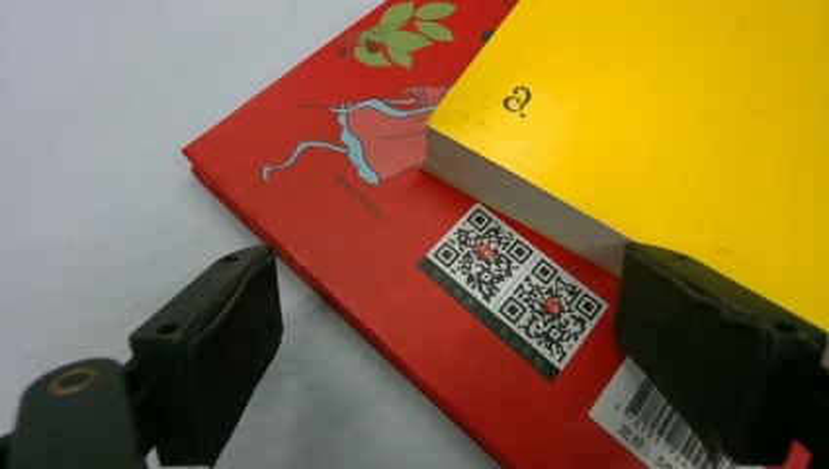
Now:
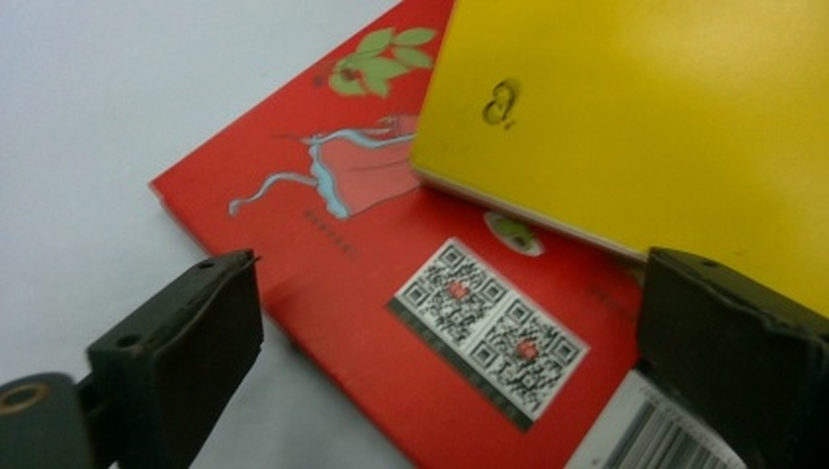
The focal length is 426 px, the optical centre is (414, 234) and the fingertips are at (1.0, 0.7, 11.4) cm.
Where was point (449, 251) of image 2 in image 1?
[477, 214]
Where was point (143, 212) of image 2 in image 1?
[177, 176]
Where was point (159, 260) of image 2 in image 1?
[194, 225]
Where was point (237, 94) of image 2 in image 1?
[260, 66]
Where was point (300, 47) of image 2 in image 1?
[320, 20]
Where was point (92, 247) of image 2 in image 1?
[128, 211]
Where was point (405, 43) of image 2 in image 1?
[426, 17]
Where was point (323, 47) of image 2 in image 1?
[343, 21]
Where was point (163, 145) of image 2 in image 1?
[190, 114]
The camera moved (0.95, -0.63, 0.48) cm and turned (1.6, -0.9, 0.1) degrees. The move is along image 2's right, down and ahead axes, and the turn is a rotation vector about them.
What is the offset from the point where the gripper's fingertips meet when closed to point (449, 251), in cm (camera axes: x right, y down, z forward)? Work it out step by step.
Same point in image 1: (477, 214)
Lens distortion: small
Without the rotation = (477, 214) rotated by (-1.6, 0.9, -0.1) degrees = (484, 226)
Parallax in x = 484 - 449 = 35 px
Pixels from centre = 484 - 414 = 70 px
Depth = (focal length × move right - pixels from centre × move ahead) / parallax = (426 × 0.95 - 70 × 0.48) / 35 = (404.7 - 33.6) / 35 = 371.1 / 35 = 10.6 cm
Right of the camera = (x - centre x) × depth / focal length = (449 - 414) × 10.6 / 426 = 0.9 cm
Down from the camera = (y - centre y) × depth / focal length = (251 - 234) × 10.6 / 426 = 0.4 cm
From the fingertips = (right, down, depth) - fingertips = (0.9, 0.4, 10.6) - (1.0, 0.7, 11.4) = (-0.1, -0.3, -0.8) cm
Between the fingers? yes
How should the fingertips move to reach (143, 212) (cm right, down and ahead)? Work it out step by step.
Same point in image 1: (177, 176)
Lens distortion: small
Without the rotation = (177, 176) rotated by (-1.6, 0.9, -0.1) degrees = (186, 189)
Parallax in x = 186 - 143 = 43 px
Pixels from centre = 186 - 414 = -228 px
Depth = (focal length × move right - pixels from centre × move ahead) / parallax = (426 × 0.95 - (-228) × 0.48) / 43 = (404.7 - (-109.44)) / 43 = 514.14 / 43 = 12.0 cm
Right of the camera = (x - centre x) × depth / focal length = (143 - 414) × 12.0 / 426 = -7.6 cm
Down from the camera = (y - centre y) × depth / focal length = (212 - 234) × 12.0 / 426 = -0.6 cm
From the fingertips = (right, down, depth) - fingertips = (-7.6, -0.6, 12.0) - (1.0, 0.7, 11.4) = (-8.6, -1.3, 0.6) cm
Between the fingers? no
